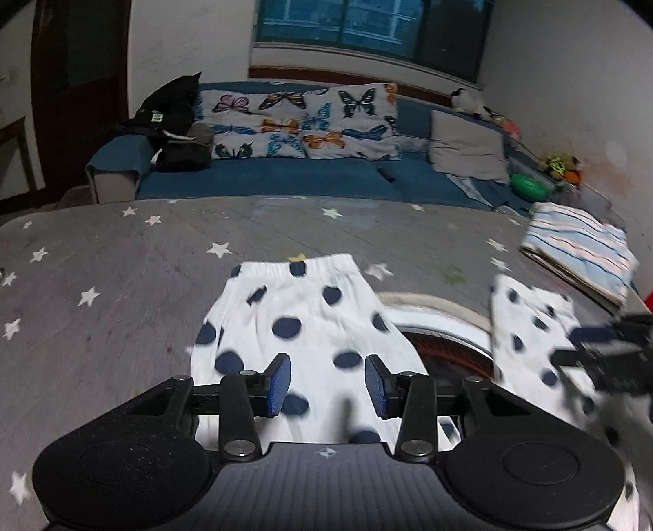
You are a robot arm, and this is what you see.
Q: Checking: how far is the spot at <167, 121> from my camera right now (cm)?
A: 110.3
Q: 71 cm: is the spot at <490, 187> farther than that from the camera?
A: Yes.
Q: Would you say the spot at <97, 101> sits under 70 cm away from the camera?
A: No.
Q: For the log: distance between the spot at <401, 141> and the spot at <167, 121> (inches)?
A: 53.3
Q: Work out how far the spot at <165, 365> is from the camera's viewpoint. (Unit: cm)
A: 18.6
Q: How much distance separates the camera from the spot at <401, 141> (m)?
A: 1.718
